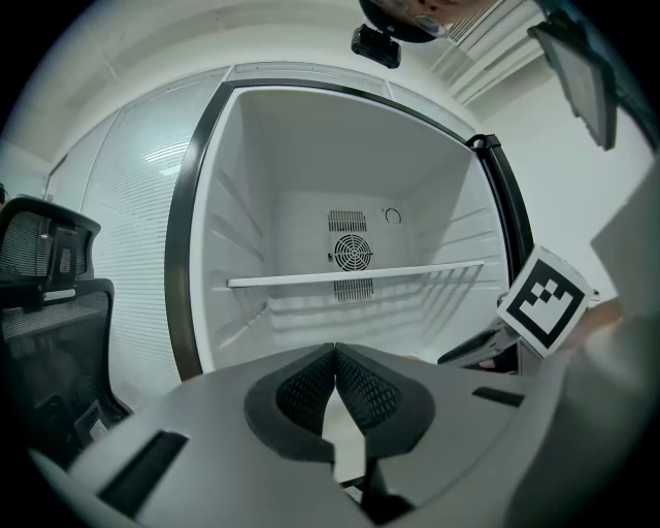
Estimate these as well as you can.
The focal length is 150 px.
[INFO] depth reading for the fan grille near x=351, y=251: 32.0 centimeters
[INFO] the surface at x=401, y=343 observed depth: 33.4 centimeters
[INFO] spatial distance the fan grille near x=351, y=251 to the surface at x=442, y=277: 20.5 centimeters
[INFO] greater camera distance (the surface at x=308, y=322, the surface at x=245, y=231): the surface at x=308, y=322
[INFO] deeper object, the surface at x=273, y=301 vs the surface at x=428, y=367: the surface at x=273, y=301
